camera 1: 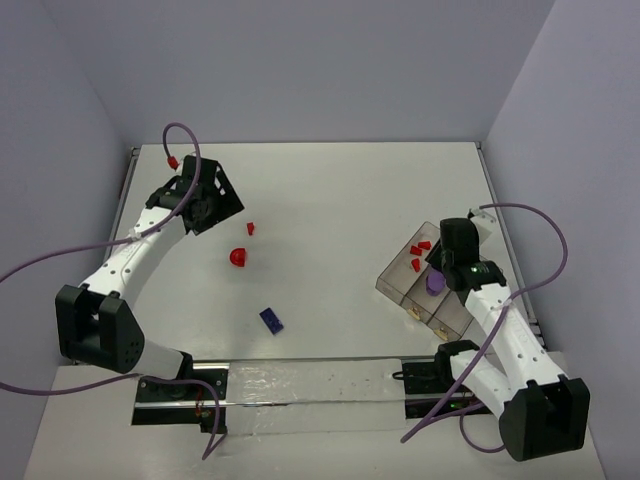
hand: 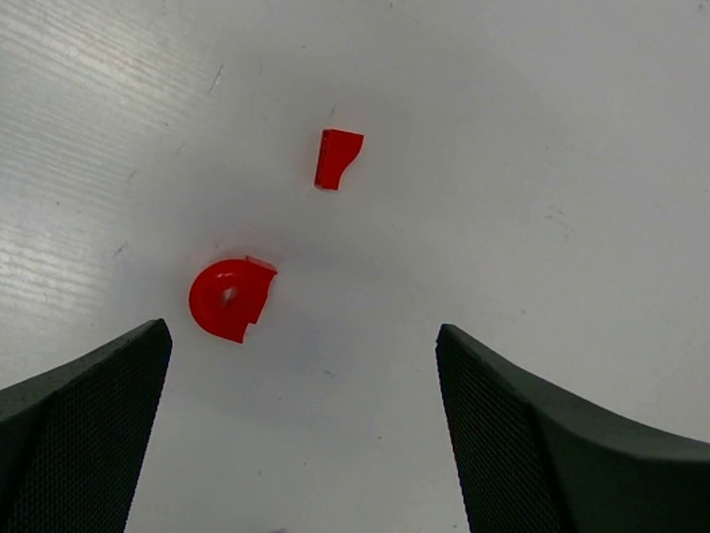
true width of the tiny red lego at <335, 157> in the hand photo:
2 centimetres
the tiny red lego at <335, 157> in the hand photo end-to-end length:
3 centimetres
